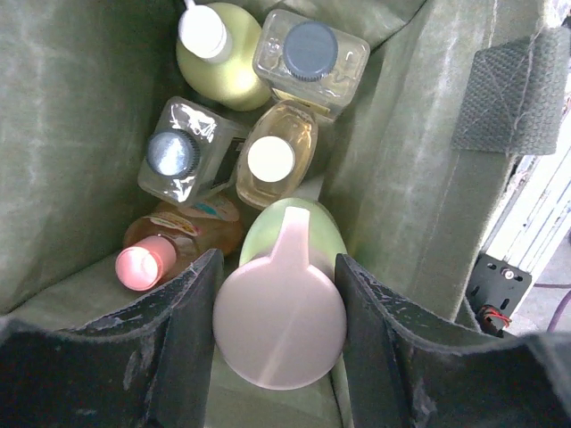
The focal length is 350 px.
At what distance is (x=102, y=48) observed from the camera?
205 millimetres

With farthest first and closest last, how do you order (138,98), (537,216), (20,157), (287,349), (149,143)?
(537,216)
(138,98)
(149,143)
(20,157)
(287,349)

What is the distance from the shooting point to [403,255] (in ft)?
0.546

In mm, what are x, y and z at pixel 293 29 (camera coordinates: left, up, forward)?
(-6, 118, 219)

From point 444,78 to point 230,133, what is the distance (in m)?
0.167

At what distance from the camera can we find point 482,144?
13.3 cm

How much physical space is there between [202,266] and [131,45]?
19.6 centimetres

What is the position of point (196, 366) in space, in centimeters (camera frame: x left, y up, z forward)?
(2.6, -4.4, 10.3)

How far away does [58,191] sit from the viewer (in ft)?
0.646

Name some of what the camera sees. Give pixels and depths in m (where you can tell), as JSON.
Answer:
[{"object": "olive fabric wall", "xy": [80, 134], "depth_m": 0.204}, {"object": "clear dark-capped bottle", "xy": [311, 49]}, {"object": "amber bottle", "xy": [272, 160], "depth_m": 0.234}, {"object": "orange bottle", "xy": [169, 245], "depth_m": 0.249}, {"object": "yellow-green bottle", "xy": [223, 58], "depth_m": 0.259}, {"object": "green pump bottle", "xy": [290, 228], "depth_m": 0.110}]

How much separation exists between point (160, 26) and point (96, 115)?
11.5 cm

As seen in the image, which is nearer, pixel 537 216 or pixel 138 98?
pixel 138 98

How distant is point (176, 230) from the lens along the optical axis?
0.264m

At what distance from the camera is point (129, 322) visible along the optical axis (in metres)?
0.076

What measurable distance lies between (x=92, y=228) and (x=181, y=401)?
0.631 ft

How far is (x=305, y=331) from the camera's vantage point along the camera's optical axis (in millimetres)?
111

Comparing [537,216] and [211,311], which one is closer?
[211,311]

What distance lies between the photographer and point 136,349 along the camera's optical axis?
0.064 metres
